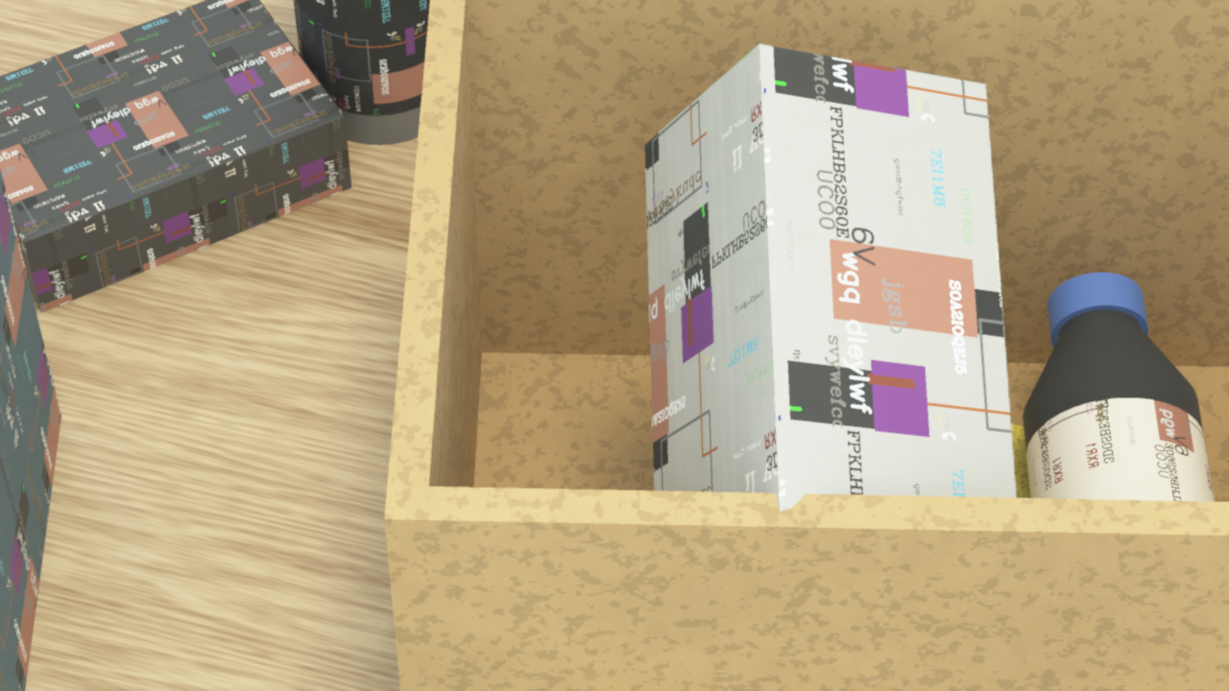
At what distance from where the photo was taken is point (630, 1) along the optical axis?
0.723 m

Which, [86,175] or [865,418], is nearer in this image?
[865,418]

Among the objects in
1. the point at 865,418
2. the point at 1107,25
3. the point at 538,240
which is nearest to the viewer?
the point at 865,418

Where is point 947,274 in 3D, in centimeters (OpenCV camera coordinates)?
(8.4, -1.8, 63.8)

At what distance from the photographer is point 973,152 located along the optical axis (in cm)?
65.4

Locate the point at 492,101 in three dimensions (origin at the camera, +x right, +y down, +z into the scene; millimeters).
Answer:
(-37, -73, 754)

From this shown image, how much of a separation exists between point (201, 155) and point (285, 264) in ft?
0.159

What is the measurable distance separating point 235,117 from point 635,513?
324 mm

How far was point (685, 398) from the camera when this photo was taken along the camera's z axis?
2.145ft

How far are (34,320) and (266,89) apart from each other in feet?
0.444

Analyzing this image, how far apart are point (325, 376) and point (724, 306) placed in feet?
0.783

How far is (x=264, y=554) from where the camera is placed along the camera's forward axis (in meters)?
0.795

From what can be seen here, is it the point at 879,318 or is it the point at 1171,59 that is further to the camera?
the point at 1171,59

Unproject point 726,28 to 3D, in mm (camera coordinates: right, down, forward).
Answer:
(32, -92, 730)

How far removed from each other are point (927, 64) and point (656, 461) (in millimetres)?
158

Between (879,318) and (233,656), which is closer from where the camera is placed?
(879,318)

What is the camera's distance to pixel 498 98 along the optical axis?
0.753 m

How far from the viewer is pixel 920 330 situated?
2.066ft

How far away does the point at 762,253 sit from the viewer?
0.622m

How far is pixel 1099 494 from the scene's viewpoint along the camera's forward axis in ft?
2.363

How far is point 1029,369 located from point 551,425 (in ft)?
0.530

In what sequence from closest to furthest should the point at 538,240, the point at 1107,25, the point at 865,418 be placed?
the point at 865,418 < the point at 1107,25 < the point at 538,240

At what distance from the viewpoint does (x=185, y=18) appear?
0.897 meters
